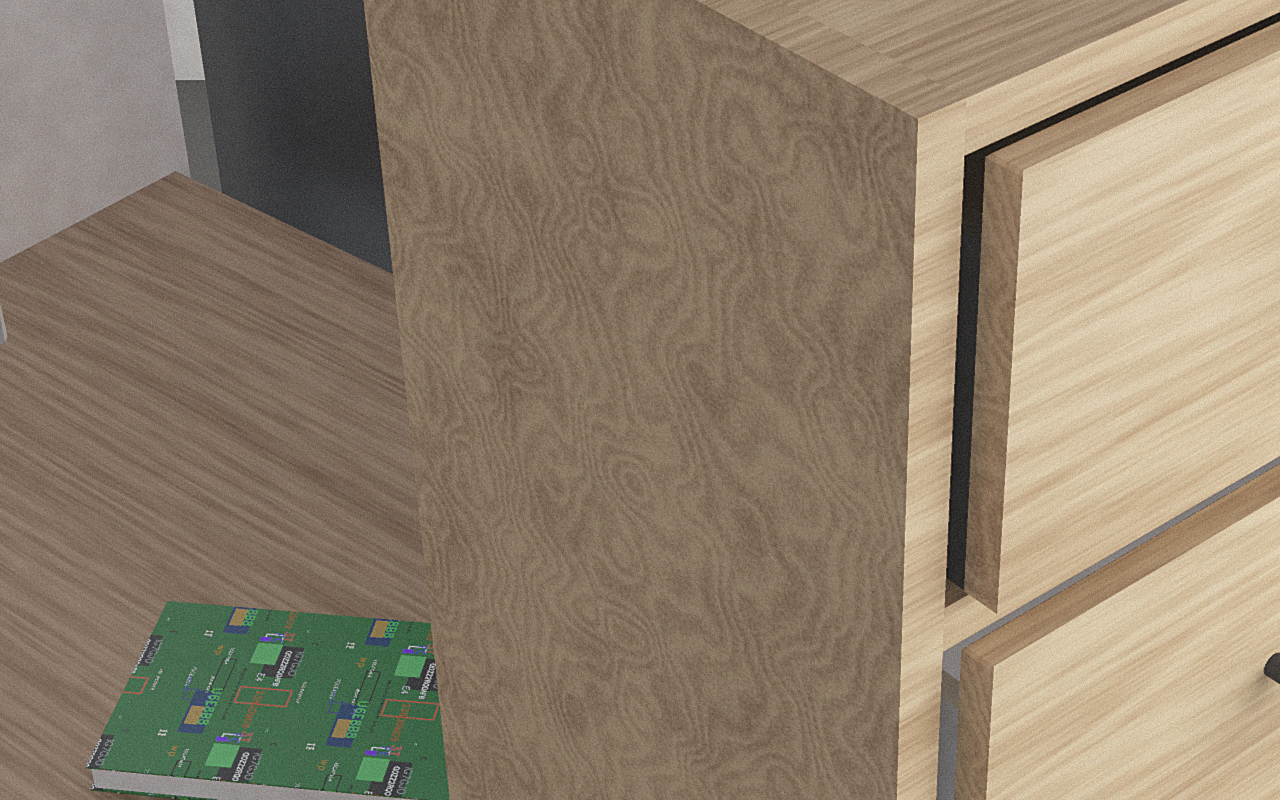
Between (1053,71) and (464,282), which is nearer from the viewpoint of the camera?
(1053,71)

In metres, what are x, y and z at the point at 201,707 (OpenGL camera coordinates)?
(-0.222, -0.155, -1.292)

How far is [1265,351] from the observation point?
67.2 centimetres

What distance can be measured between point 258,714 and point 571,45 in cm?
69.2

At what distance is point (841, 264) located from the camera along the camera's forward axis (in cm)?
60.5

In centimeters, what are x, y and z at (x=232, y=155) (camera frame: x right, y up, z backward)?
(-28.9, 17.3, -181.0)

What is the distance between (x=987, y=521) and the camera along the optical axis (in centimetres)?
63.6

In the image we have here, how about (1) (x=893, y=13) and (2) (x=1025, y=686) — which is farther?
(2) (x=1025, y=686)

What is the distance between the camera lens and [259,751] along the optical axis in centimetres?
126.4

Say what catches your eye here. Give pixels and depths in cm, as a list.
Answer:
- book (277,710): 128.8 cm

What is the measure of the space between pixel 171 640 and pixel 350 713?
0.116 metres

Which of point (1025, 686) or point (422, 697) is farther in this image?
point (422, 697)

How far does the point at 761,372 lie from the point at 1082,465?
8.4cm

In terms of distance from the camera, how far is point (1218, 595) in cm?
71.4

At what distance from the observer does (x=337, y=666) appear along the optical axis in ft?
4.310

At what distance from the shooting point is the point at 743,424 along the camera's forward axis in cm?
66.8

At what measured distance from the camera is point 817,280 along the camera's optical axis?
61.5 centimetres

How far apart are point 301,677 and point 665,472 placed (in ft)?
2.082
